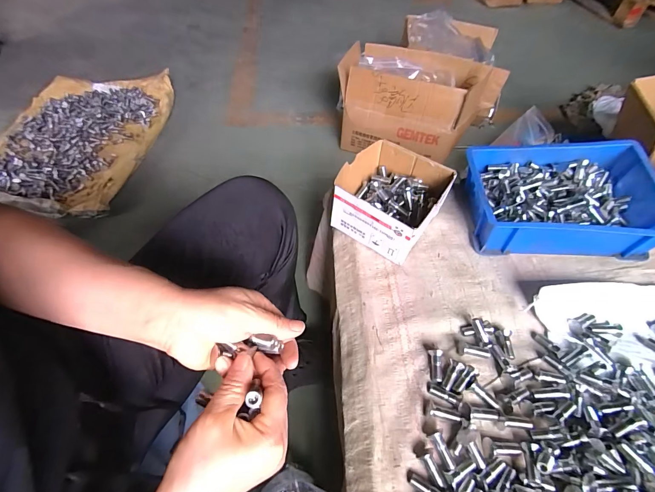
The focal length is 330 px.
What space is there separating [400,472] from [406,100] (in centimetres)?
92.8

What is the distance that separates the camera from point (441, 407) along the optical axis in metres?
0.368

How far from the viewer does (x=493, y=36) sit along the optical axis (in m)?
1.230

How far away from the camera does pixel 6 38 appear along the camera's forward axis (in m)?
1.675

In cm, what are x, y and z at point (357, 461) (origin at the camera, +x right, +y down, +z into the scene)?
(3.1, 22.3, 34.5)

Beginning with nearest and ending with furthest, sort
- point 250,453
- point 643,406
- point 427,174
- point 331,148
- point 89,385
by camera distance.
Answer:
point 250,453 < point 89,385 < point 643,406 < point 427,174 < point 331,148

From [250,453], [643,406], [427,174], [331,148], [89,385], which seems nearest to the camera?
[250,453]

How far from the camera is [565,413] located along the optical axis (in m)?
0.359

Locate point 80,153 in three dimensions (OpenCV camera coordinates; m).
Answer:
(-0.815, -0.304, 1.098)

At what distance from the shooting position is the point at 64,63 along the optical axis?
5.594 feet

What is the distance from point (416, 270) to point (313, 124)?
0.981 metres

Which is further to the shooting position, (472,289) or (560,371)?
(472,289)

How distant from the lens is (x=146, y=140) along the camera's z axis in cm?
116.0

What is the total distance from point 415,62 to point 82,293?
1114 mm

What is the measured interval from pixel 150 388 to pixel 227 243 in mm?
190

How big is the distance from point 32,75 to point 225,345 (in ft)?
7.106

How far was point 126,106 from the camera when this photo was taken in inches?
50.91

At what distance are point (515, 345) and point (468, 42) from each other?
1.073 m

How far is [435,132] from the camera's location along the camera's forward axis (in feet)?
3.289

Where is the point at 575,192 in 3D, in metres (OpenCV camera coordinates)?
(0.380, -0.081, 0.511)

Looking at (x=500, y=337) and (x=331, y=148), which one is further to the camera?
(x=331, y=148)

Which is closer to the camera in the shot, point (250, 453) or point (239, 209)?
point (250, 453)

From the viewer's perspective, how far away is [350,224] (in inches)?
19.52
